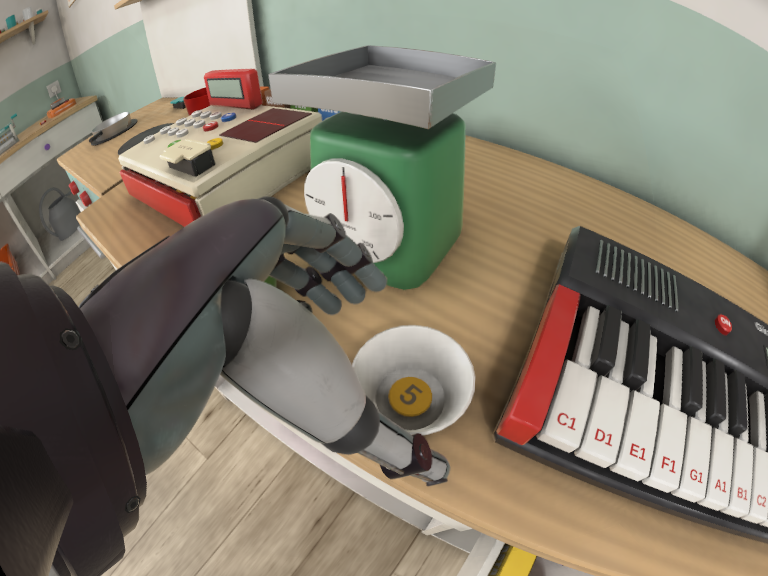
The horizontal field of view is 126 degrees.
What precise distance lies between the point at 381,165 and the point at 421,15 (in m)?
0.388

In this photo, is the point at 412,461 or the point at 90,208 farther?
the point at 90,208

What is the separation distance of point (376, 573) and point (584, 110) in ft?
3.273

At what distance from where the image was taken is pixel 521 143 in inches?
18.97

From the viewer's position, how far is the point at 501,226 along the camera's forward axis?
35.0 cm

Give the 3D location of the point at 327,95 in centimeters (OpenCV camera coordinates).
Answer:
(-3.5, -12.0, 19.4)

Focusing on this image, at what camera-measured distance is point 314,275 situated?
21.5cm

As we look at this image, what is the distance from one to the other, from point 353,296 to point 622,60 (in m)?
0.456

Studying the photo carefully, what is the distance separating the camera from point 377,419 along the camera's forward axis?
110mm

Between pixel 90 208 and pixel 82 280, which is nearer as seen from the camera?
pixel 90 208

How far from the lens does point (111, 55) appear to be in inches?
35.82

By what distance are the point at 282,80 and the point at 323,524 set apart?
0.889m

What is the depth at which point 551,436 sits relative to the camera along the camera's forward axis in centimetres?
16.6

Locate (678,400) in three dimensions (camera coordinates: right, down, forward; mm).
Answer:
(199, 76, 168)

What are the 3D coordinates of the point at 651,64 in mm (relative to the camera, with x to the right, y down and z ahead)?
(344, -287, 289)

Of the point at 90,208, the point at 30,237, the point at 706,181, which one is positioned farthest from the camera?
the point at 30,237

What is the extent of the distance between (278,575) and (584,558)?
2.630ft

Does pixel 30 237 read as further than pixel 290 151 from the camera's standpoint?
Yes

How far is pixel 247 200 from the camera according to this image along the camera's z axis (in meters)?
0.112

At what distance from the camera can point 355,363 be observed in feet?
0.672

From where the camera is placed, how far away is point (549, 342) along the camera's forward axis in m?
0.201

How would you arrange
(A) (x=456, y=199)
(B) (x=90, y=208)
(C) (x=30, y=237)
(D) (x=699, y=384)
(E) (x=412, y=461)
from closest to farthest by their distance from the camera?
1. (E) (x=412, y=461)
2. (D) (x=699, y=384)
3. (A) (x=456, y=199)
4. (B) (x=90, y=208)
5. (C) (x=30, y=237)

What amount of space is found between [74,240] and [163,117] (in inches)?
52.73
